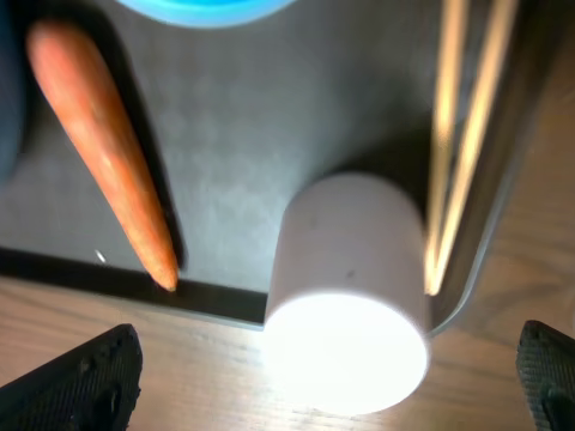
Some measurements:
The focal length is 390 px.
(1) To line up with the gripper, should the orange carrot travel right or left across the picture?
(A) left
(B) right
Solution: (B)
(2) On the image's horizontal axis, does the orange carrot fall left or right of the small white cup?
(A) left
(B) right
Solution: (A)
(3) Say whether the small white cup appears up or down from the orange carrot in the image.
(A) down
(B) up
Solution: (A)
